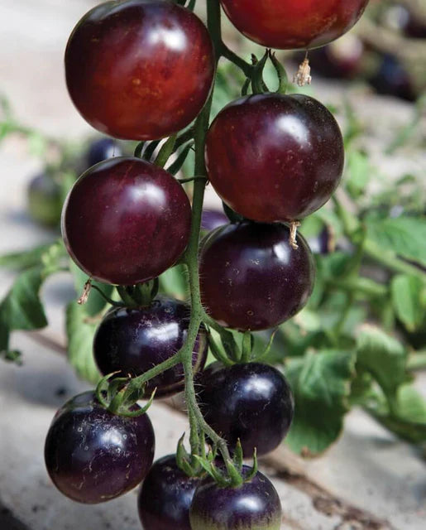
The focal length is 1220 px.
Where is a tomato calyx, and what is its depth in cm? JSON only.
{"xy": [227, 468], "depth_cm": 27.6}
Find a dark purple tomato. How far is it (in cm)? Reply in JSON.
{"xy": [275, 156], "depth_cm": 26.4}
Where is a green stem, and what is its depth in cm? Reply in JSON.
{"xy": [236, 60], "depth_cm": 28.1}
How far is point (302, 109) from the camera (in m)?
0.267
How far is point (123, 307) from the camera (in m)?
0.303
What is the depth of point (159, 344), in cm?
29.4
